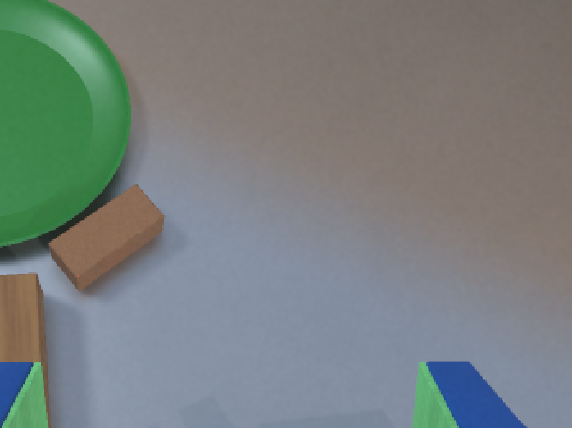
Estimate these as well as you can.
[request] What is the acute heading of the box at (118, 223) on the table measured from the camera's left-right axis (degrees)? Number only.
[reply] 42
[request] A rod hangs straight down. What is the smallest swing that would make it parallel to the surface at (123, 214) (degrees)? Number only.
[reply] 90
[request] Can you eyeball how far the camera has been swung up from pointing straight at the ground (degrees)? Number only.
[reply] 27
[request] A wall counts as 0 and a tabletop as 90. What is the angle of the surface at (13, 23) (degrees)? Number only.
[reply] 72
